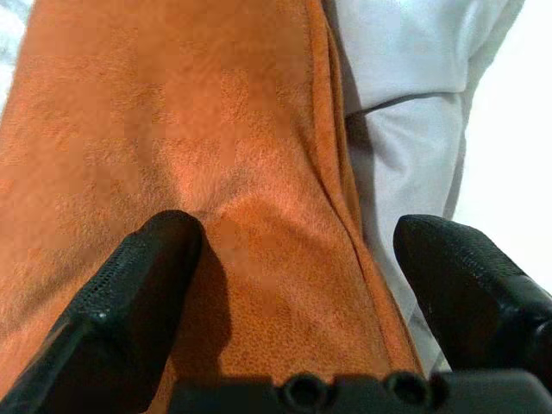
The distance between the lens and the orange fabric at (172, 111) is 11.2 cm.
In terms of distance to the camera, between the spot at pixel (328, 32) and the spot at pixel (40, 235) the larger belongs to the spot at pixel (328, 32).
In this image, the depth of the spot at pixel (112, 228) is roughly 10.0 cm.
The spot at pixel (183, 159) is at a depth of 10.8 cm.
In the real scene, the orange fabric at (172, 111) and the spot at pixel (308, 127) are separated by 4.4 cm, point to point.
